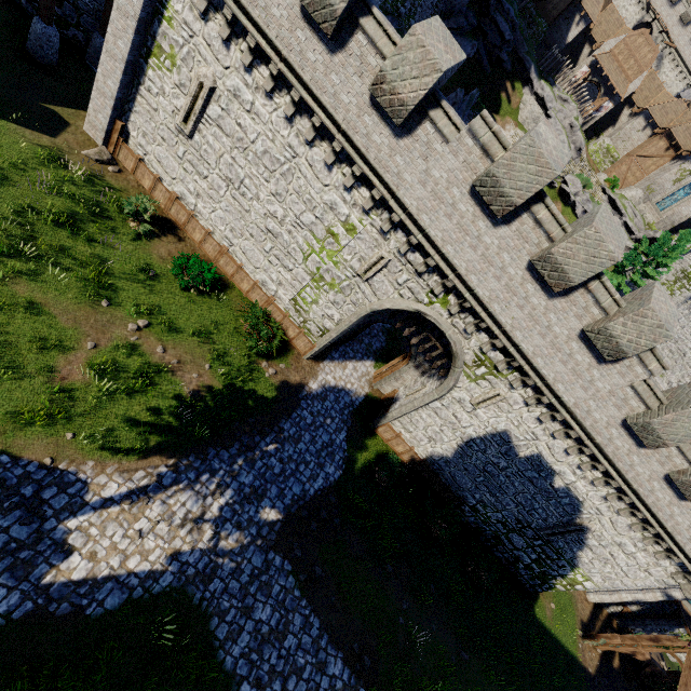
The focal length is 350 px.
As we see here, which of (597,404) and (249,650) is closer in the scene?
(249,650)

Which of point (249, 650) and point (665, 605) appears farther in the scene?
point (665, 605)

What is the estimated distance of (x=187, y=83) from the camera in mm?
12531

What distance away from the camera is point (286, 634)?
10.3m

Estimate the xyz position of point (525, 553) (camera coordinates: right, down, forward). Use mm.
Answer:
(9805, 11336, 18844)

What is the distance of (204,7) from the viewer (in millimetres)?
10969

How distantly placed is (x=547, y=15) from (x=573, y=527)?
50.8 m

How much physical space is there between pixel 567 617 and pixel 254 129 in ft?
104

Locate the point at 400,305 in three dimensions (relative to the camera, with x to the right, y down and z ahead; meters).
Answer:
(2.16, -1.60, 13.70)

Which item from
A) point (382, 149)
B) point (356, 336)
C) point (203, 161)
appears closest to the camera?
point (382, 149)

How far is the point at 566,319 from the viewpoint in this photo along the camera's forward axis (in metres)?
11.5

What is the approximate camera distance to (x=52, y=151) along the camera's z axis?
42.8 ft

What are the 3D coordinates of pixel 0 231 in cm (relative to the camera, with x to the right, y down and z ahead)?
(-1057, -349, 1059)

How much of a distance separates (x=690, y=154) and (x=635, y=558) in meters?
43.3

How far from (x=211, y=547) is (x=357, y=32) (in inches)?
612

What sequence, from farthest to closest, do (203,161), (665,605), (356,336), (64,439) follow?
(665,605) → (356,336) → (203,161) → (64,439)

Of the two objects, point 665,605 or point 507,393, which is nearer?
point 507,393

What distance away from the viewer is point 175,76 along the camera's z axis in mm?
12547

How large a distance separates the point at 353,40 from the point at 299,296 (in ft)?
29.2

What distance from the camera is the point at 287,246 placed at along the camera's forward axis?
47.4ft

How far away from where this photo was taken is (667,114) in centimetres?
4069

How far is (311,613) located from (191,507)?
5148 millimetres

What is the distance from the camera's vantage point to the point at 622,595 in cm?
2295
